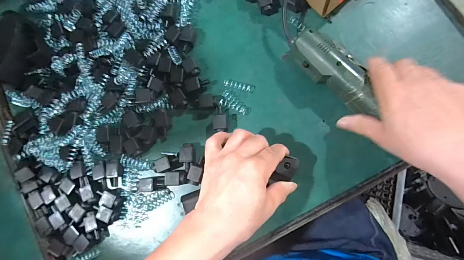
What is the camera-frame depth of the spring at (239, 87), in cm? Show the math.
Opposite edges: (223, 82), (254, 89)
Actual span parallel to the image plane ≈ 4.6 cm
Span in pixels = √((254 − 223)² + (89 − 82)²) = 32 px
Focal length ≈ 250 px
Distance from the camera = focal length × actual span / span in pixels = 250 × 4.6 / 32 = 35.9 cm
